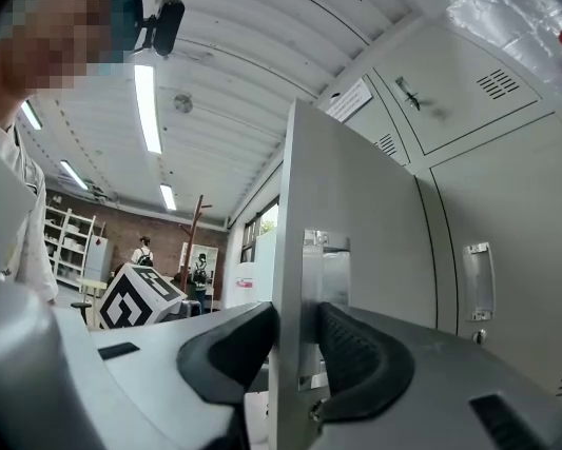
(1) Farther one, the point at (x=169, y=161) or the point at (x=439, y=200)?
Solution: The point at (x=169, y=161)
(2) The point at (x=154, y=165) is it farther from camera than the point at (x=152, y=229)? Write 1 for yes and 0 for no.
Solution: 0
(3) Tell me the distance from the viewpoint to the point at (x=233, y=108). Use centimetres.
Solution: Approx. 157 centimeters
